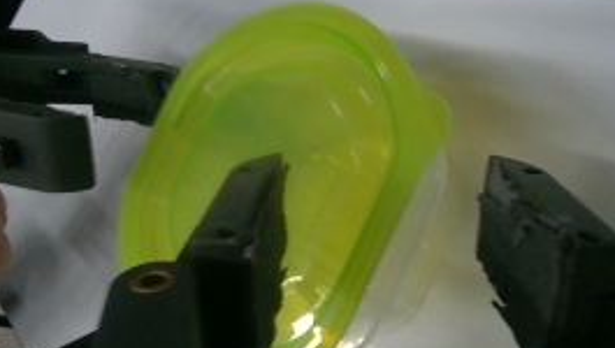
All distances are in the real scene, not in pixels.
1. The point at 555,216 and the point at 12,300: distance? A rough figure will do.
352 mm.
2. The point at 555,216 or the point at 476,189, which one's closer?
The point at 555,216.
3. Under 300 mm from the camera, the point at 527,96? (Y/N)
Y.
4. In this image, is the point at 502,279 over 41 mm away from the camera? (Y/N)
Y.
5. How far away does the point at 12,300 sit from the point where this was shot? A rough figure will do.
333 mm.
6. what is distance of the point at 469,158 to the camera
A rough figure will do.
164 mm.
